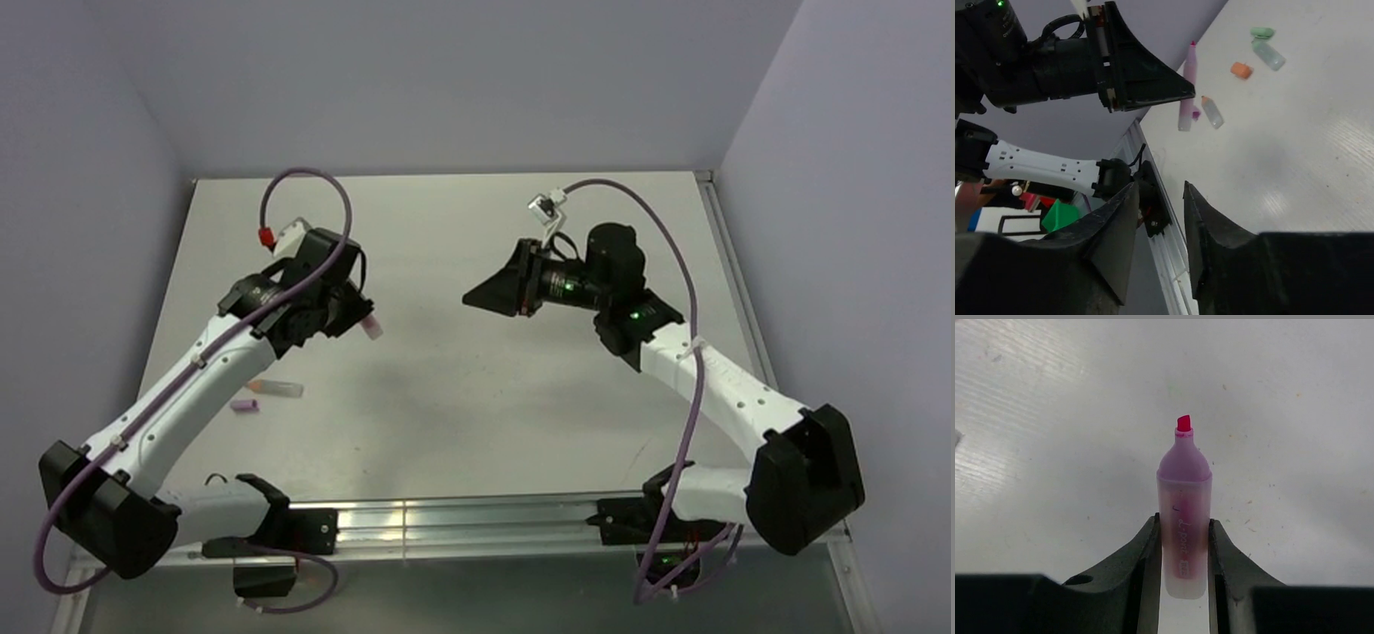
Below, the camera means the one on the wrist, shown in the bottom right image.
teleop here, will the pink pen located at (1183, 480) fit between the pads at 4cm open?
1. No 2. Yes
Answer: 2
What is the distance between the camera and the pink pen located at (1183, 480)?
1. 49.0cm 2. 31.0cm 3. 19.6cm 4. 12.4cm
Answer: 4
